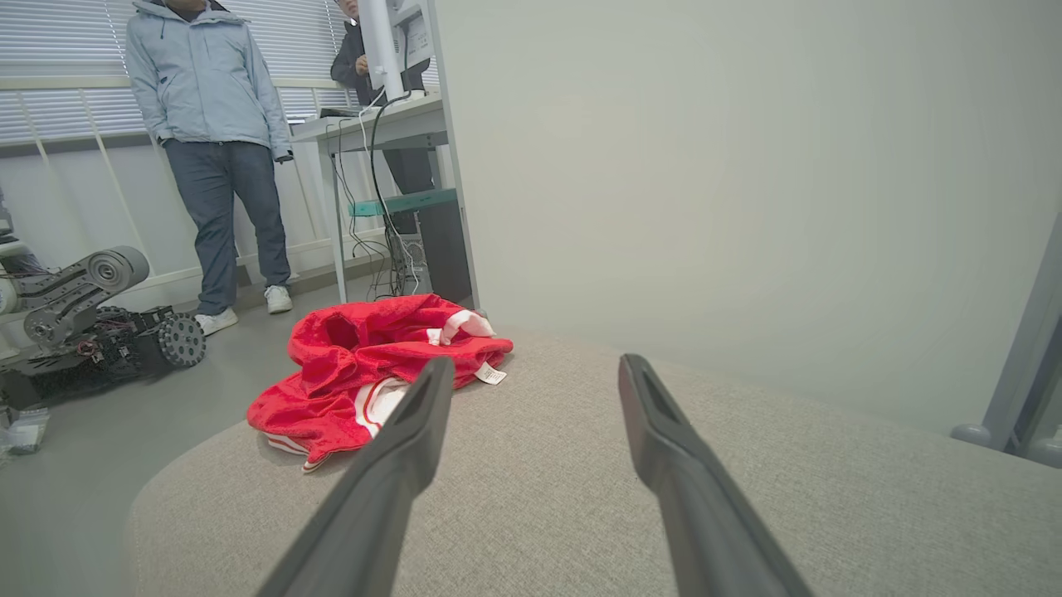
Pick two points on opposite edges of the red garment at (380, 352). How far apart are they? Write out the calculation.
Physical span ~ 23.3 cm
Opposite edges: (255, 427), (460, 306)
Span in pixels = sqrt((460 - 255)**2 + (427 - 306)**2) = 238 px
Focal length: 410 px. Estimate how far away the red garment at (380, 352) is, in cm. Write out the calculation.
Depth = focal length * physical span / span in pixels = 410 * 23.3 / 238 = 40.1 cm
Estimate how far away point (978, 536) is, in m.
0.22
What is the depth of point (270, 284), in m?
2.19
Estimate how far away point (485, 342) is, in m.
0.46
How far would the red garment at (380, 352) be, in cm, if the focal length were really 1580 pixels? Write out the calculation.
Depth = focal length * physical span / span in pixels = 1580 * 23.3 / 238 = 154.7 cm
